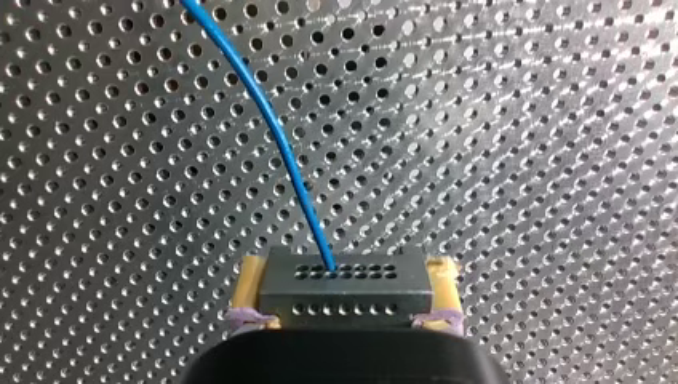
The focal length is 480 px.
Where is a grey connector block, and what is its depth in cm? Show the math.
Pixel: (344, 298)
Edges: (258, 288), (430, 288)
Apparent size = 430 − 258 = 172 px
Real size ≈ 4.1 cm
Depth = focal length × real size / apparent size = 480 × 4.1 / 172 = 11.4 cm
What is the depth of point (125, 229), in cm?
36.2
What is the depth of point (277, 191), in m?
0.353
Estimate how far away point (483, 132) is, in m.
0.339
